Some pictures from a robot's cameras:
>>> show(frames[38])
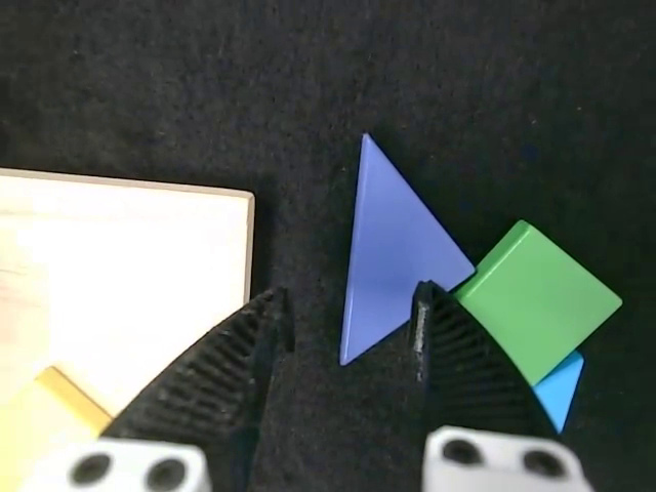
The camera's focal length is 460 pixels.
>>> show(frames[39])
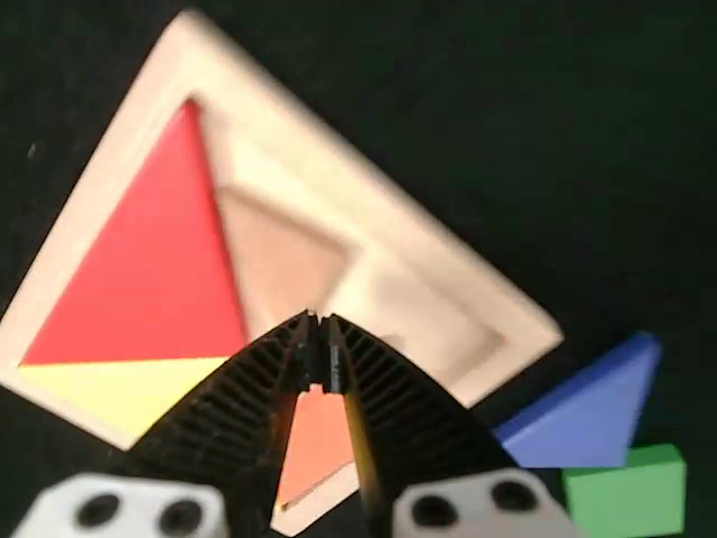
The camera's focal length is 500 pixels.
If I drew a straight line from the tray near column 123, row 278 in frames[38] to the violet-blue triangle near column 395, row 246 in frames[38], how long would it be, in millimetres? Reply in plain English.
My estimate is 81 millimetres.
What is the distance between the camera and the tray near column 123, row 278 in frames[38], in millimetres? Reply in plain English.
Roughly 138 millimetres.
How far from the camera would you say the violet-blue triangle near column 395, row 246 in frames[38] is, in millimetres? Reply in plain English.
Around 124 millimetres.
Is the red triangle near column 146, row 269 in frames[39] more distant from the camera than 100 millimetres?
Yep.
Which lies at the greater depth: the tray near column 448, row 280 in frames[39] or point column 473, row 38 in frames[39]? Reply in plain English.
The tray near column 448, row 280 in frames[39] is further.
